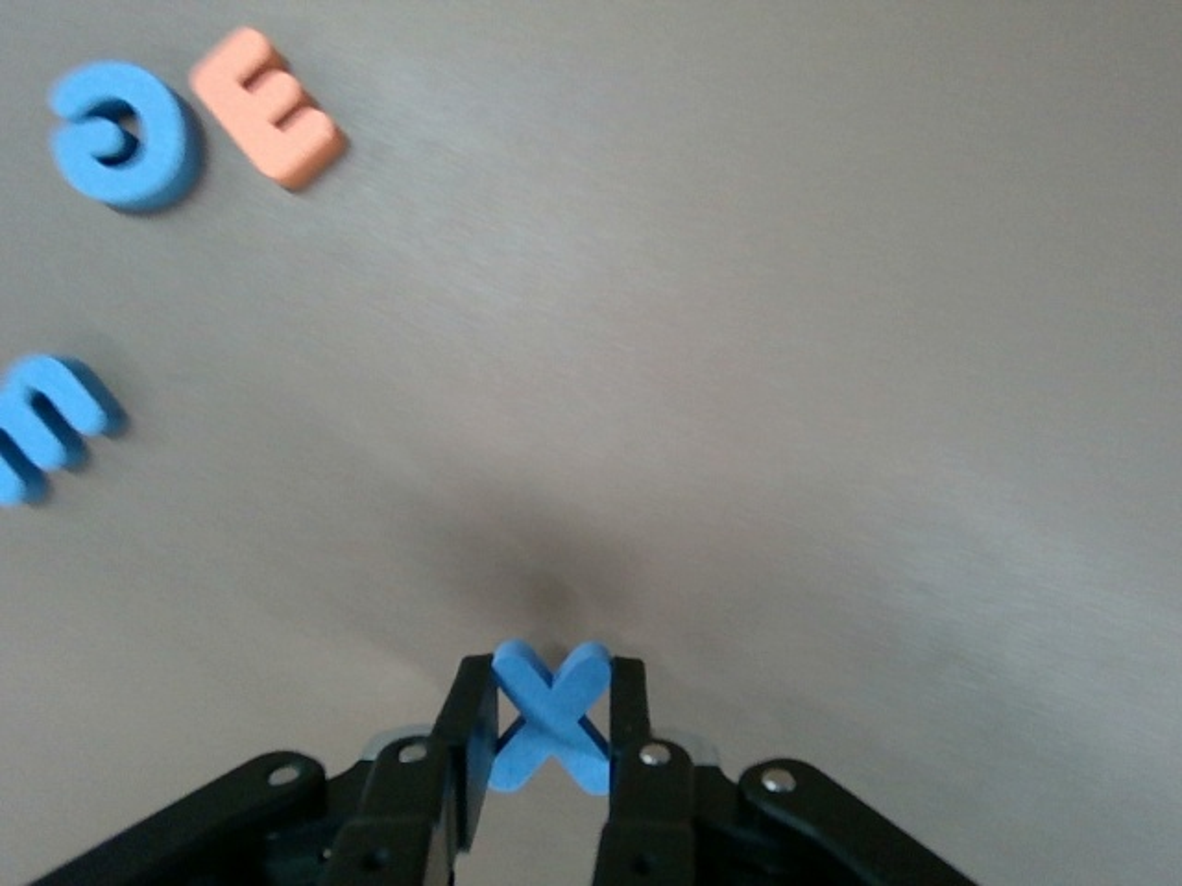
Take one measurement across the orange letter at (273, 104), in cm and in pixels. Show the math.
Physical size ≈ 1.9 cm
Opposite edges: (234, 137), (298, 85)
Size in the image = √((298 − 234)² + (137 − 85)²) = 82 px
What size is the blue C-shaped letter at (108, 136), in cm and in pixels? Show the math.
Physical size ≈ 3.3 cm
Opposite edges: (52, 136), (200, 136)
Size in the image = 200 − 52 = 148 px
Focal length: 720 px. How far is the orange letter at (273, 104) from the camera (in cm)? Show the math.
Depth = focal length × physical size / size in the image = 720 × 1.9 / 82 = 16.7 cm
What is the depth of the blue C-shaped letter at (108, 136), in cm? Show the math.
Depth = focal length × physical size / size in the image = 720 × 3.3 / 148 = 16.1 cm
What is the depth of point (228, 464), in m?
0.178
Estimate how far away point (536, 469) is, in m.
0.176
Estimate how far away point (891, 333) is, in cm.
17.0
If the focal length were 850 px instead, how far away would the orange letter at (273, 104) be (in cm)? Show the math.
Depth = focal length × physical size / size in the image = 850 × 1.9 / 82 = 19.7 cm
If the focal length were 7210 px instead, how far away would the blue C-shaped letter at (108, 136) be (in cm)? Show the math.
Depth = focal length × physical size / size in the image = 7210 × 3.3 / 148 = 160.8 cm
